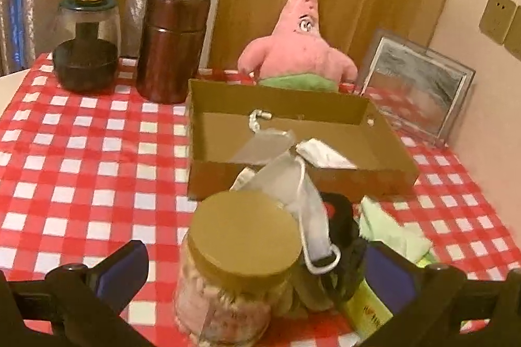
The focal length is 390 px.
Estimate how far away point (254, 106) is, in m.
0.678
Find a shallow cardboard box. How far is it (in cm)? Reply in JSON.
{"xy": [349, 124], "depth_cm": 73.3}
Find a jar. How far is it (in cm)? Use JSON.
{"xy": [242, 244], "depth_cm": 29.7}
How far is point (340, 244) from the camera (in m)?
0.348
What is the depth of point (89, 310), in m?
0.073
